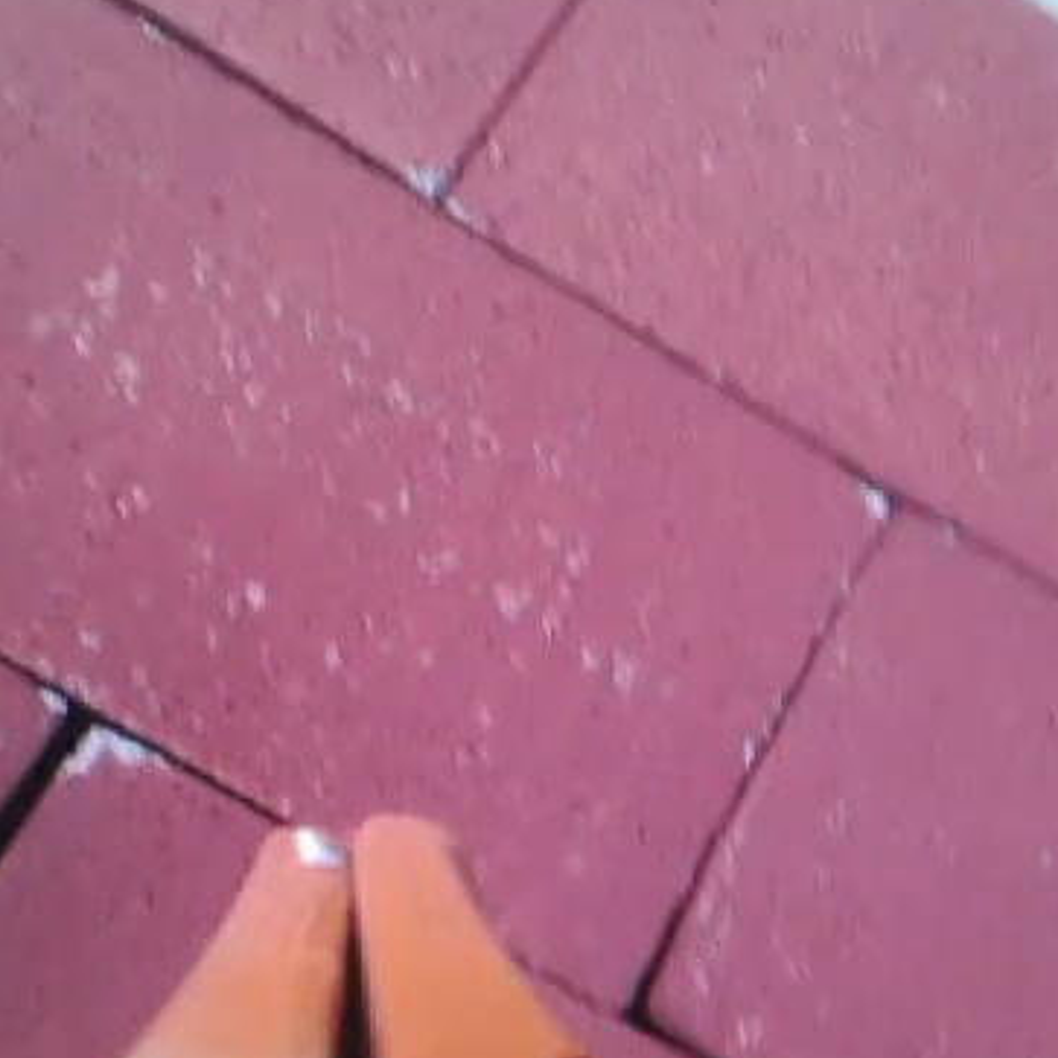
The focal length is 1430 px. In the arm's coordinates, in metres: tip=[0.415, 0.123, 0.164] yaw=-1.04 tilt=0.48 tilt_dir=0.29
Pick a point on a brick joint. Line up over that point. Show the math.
Brick joint: at (170, 759)
Spot straight below the gripper: (249, 813)
Gap right in the picture ≈ -0.014 m
Gap up in the picture ≈ 0.009 m
Picture right, in the arm's axes = (cos(yaw), sin(yaw)) = (cos(-1.04), sin(-1.04)) = (0.506, -0.862)
Picture up, in the arm's axes = (-sin(yaw), cos(yaw)) = (0.862, 0.506)
Move = gap right × picture right + gap up × picture up = -0.014 × (0.506, -0.862) + 0.009 × (0.862, 0.506) = (0.001, 0.017) m
Goal = tip + move = (0.415, 0.123) + (0.001, 0.017) = (0.416, 0.140) m
Length of the move = √(0.001² + 0.017²) = 0.017 m
Already lined up (within 0.02 m)? 0.017 < 0.02, so yes
